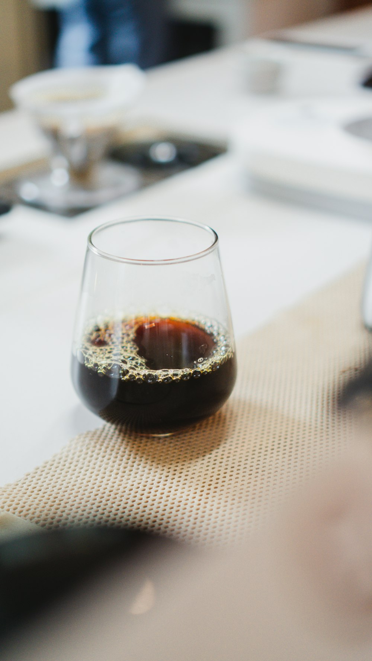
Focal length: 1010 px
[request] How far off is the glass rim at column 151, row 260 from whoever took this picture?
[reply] 51.5 cm.
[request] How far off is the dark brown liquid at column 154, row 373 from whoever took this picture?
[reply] 52.6 cm.
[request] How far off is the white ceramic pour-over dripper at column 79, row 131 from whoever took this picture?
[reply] 88.9 cm.
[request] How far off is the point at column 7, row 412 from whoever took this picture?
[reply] 58.8 cm.
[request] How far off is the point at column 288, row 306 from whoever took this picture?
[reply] 70.3 cm.
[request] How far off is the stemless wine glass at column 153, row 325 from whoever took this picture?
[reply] 53.3 cm.
